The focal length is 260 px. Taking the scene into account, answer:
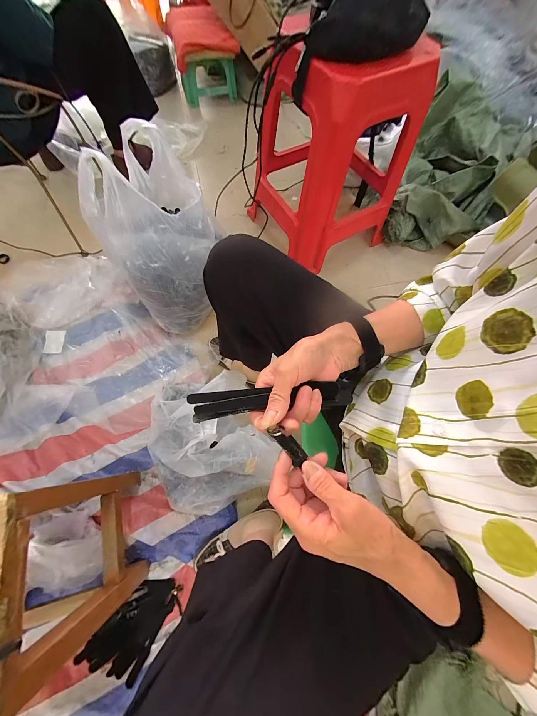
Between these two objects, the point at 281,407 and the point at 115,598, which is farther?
the point at 115,598

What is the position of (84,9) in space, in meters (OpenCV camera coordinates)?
(-0.475, -0.899, 0.661)

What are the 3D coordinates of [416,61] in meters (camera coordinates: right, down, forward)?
(0.307, -0.616, 0.533)

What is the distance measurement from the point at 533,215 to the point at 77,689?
39.02 inches

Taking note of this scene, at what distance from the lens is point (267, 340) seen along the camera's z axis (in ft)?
1.407

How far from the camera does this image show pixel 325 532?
0.209 meters

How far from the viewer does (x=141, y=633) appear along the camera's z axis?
547 mm

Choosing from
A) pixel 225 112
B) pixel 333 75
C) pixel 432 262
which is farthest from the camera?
pixel 225 112

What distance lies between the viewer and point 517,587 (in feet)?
0.551

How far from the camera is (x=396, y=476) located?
265mm

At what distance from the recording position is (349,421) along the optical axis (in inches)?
12.18

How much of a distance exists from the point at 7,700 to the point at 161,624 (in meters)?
0.375

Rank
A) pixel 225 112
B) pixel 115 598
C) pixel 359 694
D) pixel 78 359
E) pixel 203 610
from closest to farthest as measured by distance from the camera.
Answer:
pixel 359 694
pixel 203 610
pixel 115 598
pixel 78 359
pixel 225 112

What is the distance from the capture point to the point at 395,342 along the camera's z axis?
0.996 ft

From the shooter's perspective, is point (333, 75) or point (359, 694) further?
point (333, 75)

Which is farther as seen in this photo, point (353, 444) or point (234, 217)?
point (234, 217)

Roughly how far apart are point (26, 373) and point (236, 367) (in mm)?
557

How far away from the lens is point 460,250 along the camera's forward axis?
29.6cm

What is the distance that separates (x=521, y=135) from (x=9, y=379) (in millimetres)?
1959

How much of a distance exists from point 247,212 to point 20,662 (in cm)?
117.3

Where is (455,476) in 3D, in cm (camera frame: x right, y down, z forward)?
(15.9, 10.1, 21.8)

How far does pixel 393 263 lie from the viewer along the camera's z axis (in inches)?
37.53

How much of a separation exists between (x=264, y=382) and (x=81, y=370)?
713 millimetres
